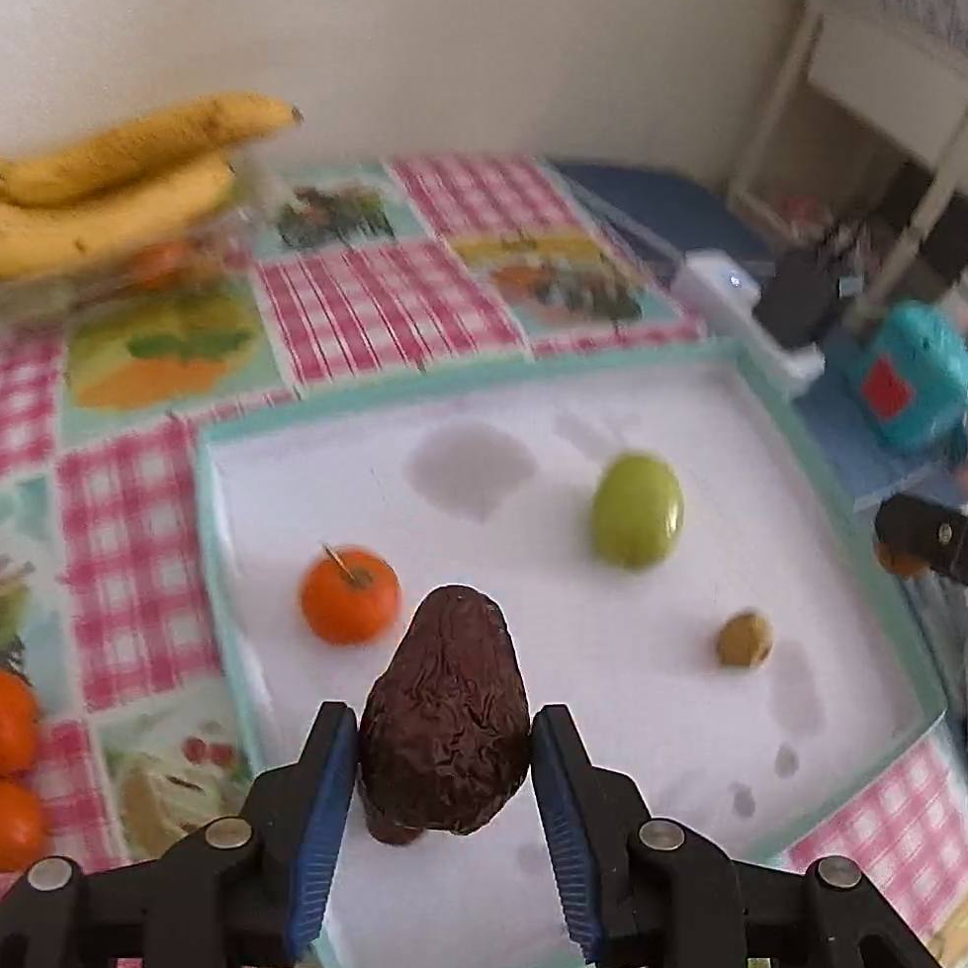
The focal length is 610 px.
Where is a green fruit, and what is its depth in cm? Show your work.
Pixel: (637, 507)
Edges: (594, 497), (680, 525)
Size in the image = √((680 - 594)² + (525 - 497)²) = 90 px
Physical size ≈ 3.6 cm
Distance from the camera = focal length · physical size / size in the image = 610 · 3.6 / 90 = 24.4 cm
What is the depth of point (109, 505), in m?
0.24
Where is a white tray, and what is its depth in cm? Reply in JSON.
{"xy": [439, 926], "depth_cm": 18.0}
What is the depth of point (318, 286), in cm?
31.6
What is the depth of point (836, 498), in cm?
26.2
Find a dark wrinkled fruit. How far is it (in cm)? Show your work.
Pixel: (445, 726)
Edges: (363, 714), (528, 714)
Size in the image = 528 - 363 = 165 px
Physical size ≈ 3.2 cm
Distance from the camera = focal length · physical size / size in the image = 610 · 3.2 / 165 = 11.8 cm
